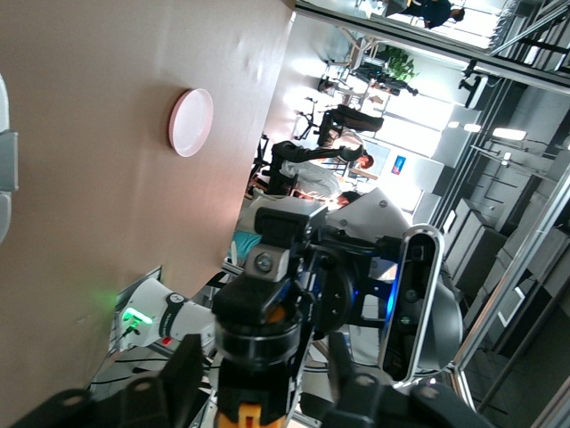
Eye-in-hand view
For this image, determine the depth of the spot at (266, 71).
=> 1321 mm.
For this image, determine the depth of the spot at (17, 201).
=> 545 mm.
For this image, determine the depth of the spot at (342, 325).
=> 310 mm.
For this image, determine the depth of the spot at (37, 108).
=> 523 mm.
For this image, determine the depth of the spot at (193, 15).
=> 792 mm.
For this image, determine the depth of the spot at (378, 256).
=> 315 mm.
